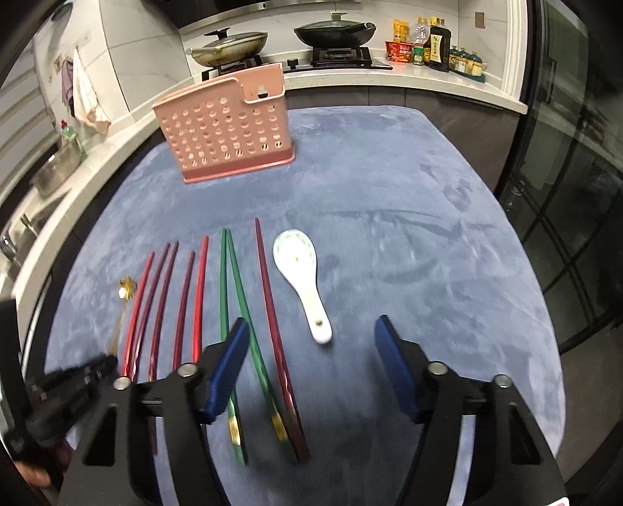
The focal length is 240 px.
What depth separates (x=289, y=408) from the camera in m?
0.150

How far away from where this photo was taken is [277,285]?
216 mm

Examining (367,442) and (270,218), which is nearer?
(367,442)

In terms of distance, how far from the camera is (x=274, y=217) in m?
0.267

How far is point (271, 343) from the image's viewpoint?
0.184 metres

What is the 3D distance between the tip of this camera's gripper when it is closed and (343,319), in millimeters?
66

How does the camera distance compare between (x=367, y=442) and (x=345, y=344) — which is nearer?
(x=367, y=442)

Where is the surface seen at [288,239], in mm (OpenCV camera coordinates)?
(-23, -21, 228)

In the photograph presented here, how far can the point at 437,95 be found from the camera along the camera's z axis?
561mm

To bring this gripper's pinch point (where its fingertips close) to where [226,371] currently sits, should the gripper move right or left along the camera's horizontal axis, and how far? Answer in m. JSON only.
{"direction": "left", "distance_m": 0.033}

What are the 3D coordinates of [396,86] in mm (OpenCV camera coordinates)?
(254, -534, 561)

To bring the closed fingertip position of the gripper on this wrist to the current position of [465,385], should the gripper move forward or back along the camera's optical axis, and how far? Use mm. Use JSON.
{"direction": "back", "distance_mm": 67}

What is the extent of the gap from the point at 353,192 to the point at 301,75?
0.546m

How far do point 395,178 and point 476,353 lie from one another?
0.753ft

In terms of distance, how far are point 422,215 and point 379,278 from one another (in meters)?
0.101

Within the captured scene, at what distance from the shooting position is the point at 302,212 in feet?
0.875

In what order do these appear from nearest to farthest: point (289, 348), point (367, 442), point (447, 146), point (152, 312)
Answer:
point (367, 442) < point (289, 348) < point (152, 312) < point (447, 146)

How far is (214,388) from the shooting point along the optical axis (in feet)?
0.219

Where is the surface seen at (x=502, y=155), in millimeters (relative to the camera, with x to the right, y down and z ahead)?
(785, -442, 695)

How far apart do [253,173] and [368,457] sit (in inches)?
14.07

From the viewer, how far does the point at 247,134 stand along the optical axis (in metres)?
0.286

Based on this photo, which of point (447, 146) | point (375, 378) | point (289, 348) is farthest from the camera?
point (447, 146)

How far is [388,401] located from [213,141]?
0.354 m

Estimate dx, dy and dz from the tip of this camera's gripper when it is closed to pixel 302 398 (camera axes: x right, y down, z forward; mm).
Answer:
(-9, 64, 28)

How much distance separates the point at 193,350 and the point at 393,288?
0.600ft

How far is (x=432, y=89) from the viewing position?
539mm
